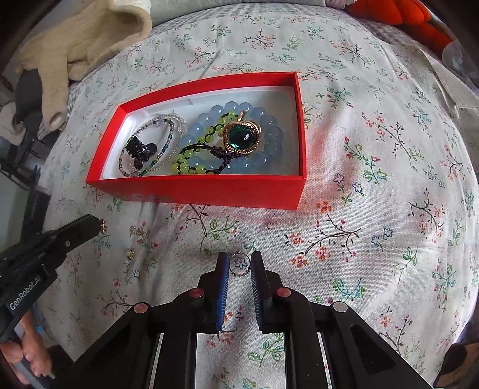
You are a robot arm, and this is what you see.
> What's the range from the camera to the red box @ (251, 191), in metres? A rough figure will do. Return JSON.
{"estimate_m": 0.11}
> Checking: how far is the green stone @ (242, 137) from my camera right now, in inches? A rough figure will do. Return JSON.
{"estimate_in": 4}
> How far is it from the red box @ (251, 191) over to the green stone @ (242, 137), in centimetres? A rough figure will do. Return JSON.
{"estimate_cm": 3}
